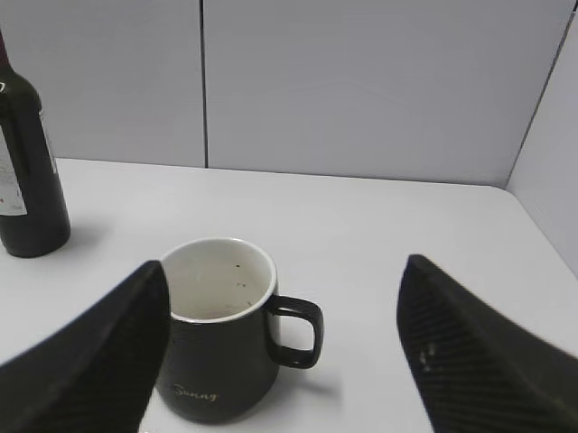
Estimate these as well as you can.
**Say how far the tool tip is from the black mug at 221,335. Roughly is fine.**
Around 14 centimetres.

